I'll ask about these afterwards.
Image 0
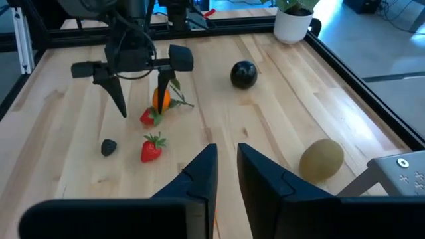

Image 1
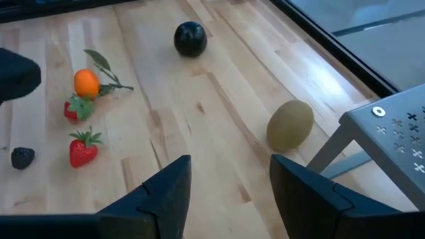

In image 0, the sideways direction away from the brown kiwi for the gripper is left.
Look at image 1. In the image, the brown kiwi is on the right.
